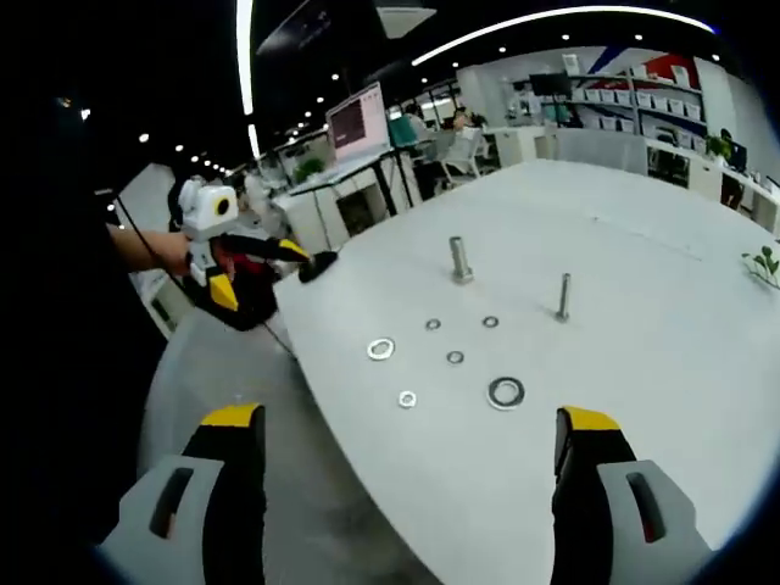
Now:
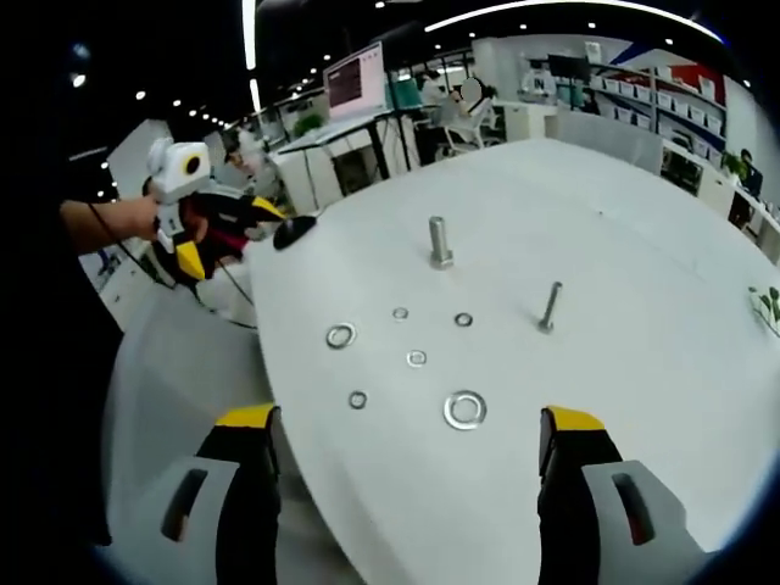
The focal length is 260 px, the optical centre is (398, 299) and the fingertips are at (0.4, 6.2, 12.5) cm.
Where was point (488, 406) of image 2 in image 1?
[525, 389]
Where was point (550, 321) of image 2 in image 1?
[565, 311]
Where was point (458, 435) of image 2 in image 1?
[501, 417]
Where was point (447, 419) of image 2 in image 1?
[491, 403]
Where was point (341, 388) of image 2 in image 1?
[388, 392]
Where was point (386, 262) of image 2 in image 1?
[413, 284]
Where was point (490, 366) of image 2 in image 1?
[520, 355]
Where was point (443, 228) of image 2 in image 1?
[461, 247]
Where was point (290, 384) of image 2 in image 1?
[338, 396]
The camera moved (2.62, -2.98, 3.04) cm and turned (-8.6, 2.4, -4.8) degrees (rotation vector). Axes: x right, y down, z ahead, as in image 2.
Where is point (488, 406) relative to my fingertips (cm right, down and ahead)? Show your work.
In image 1: (525, 389)
Lens distortion: large, but it has little effect on this depth
Without the rotation = (525, 389) rotated by (8.6, -2.4, 4.8) degrees = (501, 355)
Disparity in y = 355 - 406 = -51 px
Pixels from centre = 355 - 299 = 56 px
Depth = (focal length · move down - pixels from centre · move ahead) / disparity = (260 · (-2.98) - 56 · 3.04) / (-51) = (-774.8 - 170.24) / (-51) = -945.04 / (-51) = 18.5 cm
Right of the camera ≈ 7.1 cm
Down from the camera ≈ 8.5 cm
From the fingertips = (right, down, depth) - fingertips = (7.1, 8.5, 18.5) - (0.4, 6.2, 12.5) = (6.7, 2.3, 6.0) cm
Is that point where the fingertips would close? no
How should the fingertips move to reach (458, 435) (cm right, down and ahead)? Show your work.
In image 1: (501, 417)
Lens distortion: large, but it has little effect on this depth
Without the rotation = (501, 417) rotated by (8.6, -2.4, 4.8) degrees = (475, 378)
Disparity in y = 378 - 435 = -57 px
Pixels from centre = 378 - 299 = 79 px
Depth = (focal length · move down - pixels from centre · move ahead) / disparity = (260 · (-2.98) - 79 · 3.04) / (-57) = (-774.8 - 240.16) / (-57) = -1014.96 / (-57) = 17.8 cm
Right of the camera ≈ 4.7 cm
Down from the camera ≈ 10.6 cm
From the fingertips = (right, down, depth) - fingertips = (4.7, 10.6, 17.8) - (0.4, 6.2, 12.5) = (4.3, 4.4, 5.3) cm
Is that point where the fingertips would close? no
